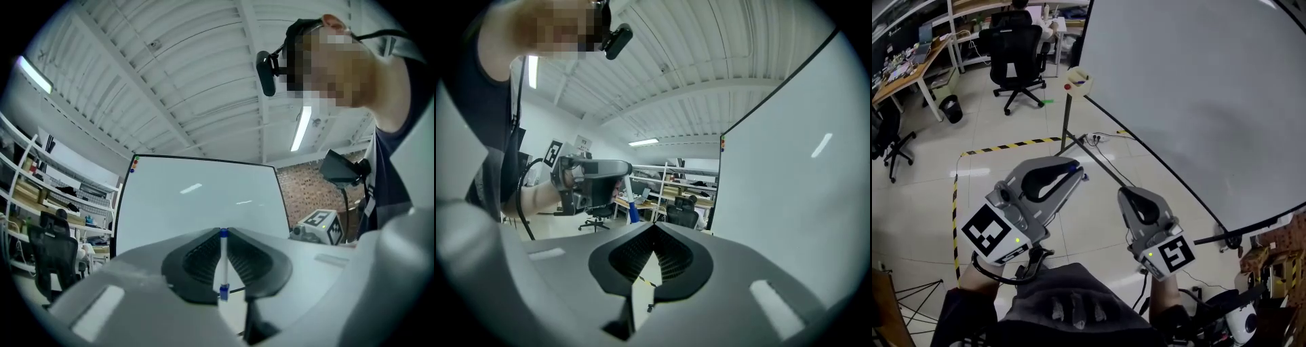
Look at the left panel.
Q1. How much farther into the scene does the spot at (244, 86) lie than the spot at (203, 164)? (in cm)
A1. 42 cm

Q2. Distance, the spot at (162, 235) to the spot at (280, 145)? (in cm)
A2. 274 cm

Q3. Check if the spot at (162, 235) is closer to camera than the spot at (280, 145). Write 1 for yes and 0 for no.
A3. 1

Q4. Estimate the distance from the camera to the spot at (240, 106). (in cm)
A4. 141 cm

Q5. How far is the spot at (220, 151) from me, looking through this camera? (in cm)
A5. 242 cm

